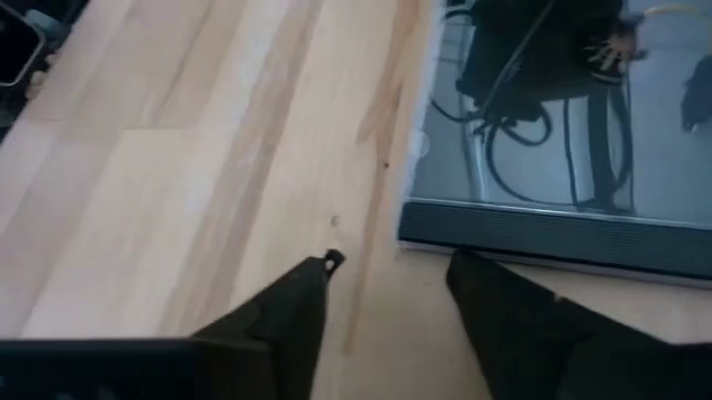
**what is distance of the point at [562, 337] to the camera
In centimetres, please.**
Approx. 6.0 centimetres.

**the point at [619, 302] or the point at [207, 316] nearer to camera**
The point at [619, 302].

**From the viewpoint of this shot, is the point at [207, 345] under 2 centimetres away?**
No.

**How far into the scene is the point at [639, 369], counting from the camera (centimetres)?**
Approx. 4.6 centimetres.

